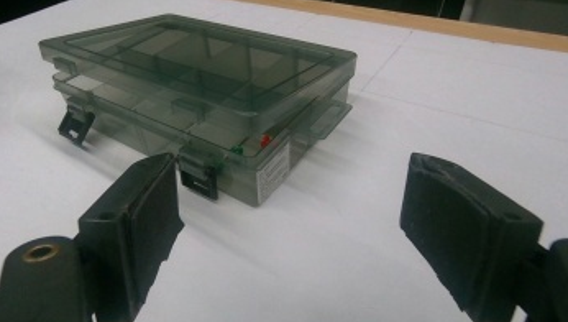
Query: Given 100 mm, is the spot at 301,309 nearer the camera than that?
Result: No.
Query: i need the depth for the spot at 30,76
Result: About 357 mm.
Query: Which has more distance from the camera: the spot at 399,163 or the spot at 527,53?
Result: The spot at 527,53.
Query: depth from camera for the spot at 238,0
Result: About 548 mm.
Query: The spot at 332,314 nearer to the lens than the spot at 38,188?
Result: Yes.
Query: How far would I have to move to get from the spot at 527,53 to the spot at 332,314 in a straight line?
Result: About 336 mm.
